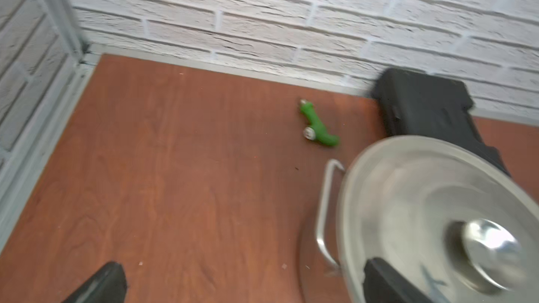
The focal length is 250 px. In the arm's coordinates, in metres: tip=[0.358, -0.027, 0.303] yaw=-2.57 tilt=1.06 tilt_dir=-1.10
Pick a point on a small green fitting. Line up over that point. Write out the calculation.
Small green fitting: pixel (315, 132)
Spot straight below the gripper: (207, 293)
Gap right in the image ≈ 0.185 m
Gap up in the image ≈ 0.247 m
Image right, in the arm's axes = (cos(yaw), sin(yaw)) = (cos(-2.57), sin(-2.57)) = (-0.841, -0.541)
Image up, in the arm's axes = (-sin(yaw), cos(yaw)) = (0.541, -0.841)
Move = gap right · image right + gap up · image up = 0.185 · (-0.841, -0.541) + 0.247 · (0.541, -0.841) = (-0.022, -0.308) m
New position = tip + move = (0.358, -0.027) + (-0.022, -0.308) = (0.336, -0.335) m
Distance to move = √((-0.022)² + (-0.308)²) = 0.309 m
Lined up before moving (within 0.02 m)? 0.309 ≥ 0.02, so no
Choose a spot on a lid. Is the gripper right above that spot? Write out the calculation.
Lid: pixel (434, 211)
Spot straight below the gripper: (207, 293)
Gap right in the image ≈ 0.218 m
Gap up in the image ≈ 0.063 m
Image right, in the arm's axes = (cos(yaw), sin(yaw)) = (cos(-2.57), sin(-2.57)) = (-0.841, -0.541)
Image up, in the arm's axes = (-sin(yaw), cos(yaw)) = (0.541, -0.841)
Move = gap right · image right + gap up · image up = 0.218 · (-0.841, -0.541) + 0.063 · (0.541, -0.841) = (-0.149, -0.171) m
New position = tip + move = (0.358, -0.027) + (-0.149, -0.171) = (0.209, -0.198) m
Distance to move = √((-0.149)² + (-0.171)²) = 0.227 m
Lined up (within 0.02 m)? 0.227 ≥ 0.02, so no
